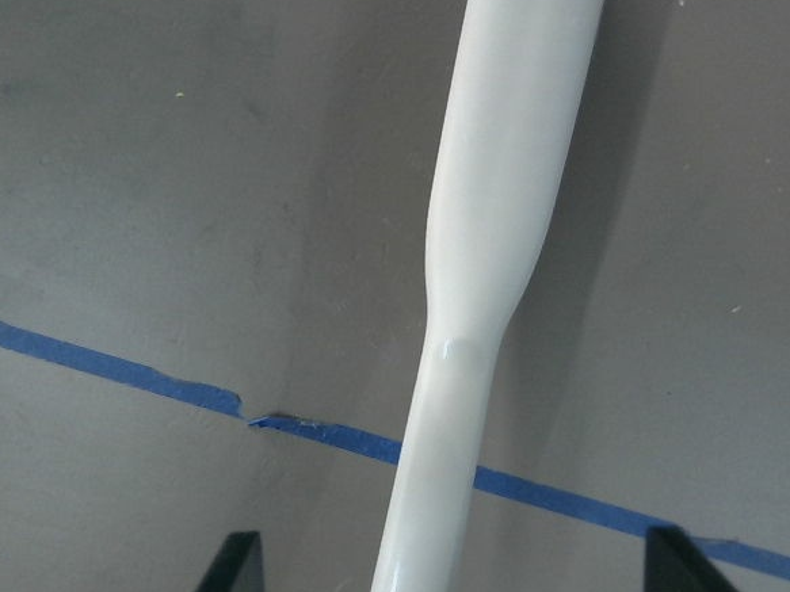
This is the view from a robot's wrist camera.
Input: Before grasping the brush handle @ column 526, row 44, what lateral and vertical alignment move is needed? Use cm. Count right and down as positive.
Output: 2.3, -13.3
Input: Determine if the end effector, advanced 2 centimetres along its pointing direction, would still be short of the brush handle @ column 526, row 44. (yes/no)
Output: yes
